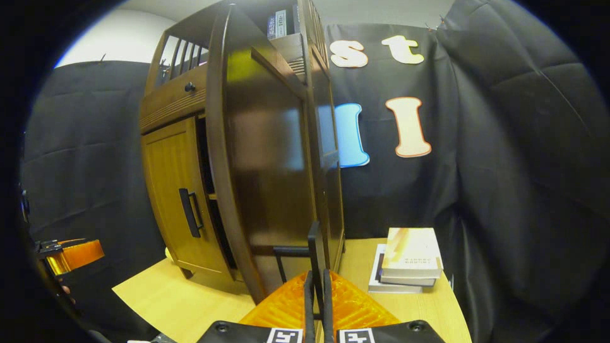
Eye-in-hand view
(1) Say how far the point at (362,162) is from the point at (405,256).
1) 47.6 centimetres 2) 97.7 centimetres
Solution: 1
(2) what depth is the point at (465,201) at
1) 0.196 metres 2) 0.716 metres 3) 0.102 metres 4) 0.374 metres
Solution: 2
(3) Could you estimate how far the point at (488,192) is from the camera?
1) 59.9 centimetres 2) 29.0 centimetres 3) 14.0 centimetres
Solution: 1
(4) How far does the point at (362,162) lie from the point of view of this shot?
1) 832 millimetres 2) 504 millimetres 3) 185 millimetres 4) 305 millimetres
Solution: 1
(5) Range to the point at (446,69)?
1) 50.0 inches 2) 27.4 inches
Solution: 2
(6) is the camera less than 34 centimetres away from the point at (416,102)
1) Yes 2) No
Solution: 2
